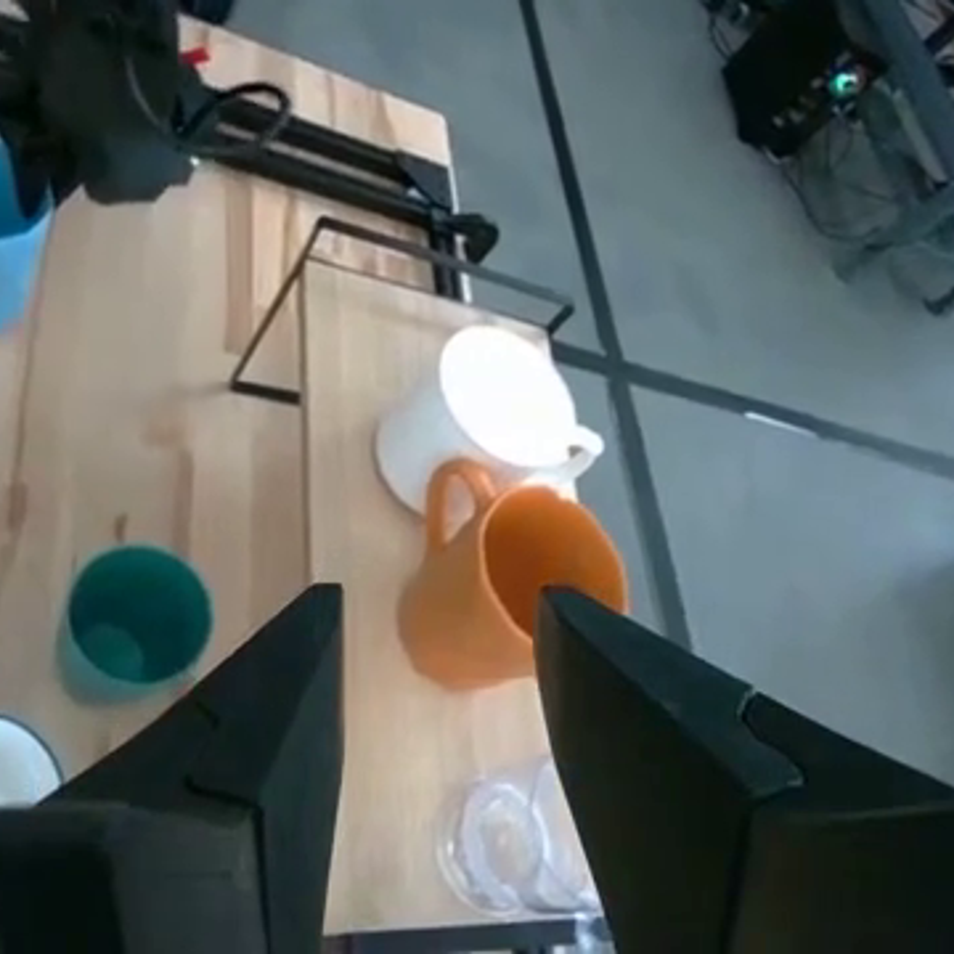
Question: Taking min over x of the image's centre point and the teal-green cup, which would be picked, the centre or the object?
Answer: the object

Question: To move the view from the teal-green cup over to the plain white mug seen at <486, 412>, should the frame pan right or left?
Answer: right

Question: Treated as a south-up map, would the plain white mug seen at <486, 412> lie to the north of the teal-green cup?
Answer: no

